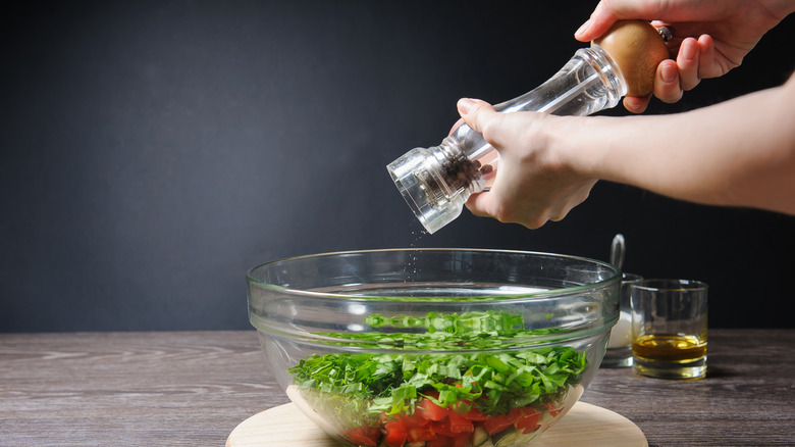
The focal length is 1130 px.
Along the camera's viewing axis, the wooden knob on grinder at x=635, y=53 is 0.780 m out.
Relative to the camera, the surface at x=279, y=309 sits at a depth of 0.679 m.
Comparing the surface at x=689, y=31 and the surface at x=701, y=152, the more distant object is the surface at x=689, y=31.
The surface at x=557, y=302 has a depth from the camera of 0.661 m.
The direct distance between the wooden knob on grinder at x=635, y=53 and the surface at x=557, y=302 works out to 0.214 m.
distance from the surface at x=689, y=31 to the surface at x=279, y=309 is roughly 0.390 m
